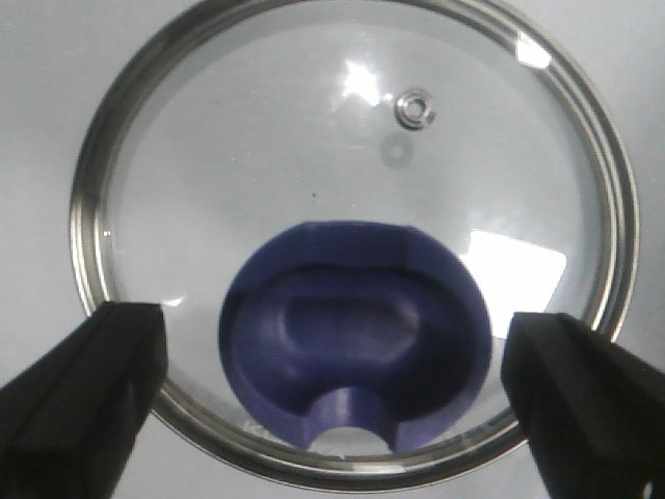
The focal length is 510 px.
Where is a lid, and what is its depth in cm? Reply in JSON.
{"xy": [268, 116], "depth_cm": 15.8}
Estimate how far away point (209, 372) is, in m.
0.185
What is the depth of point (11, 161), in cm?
16.3
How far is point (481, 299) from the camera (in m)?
0.115
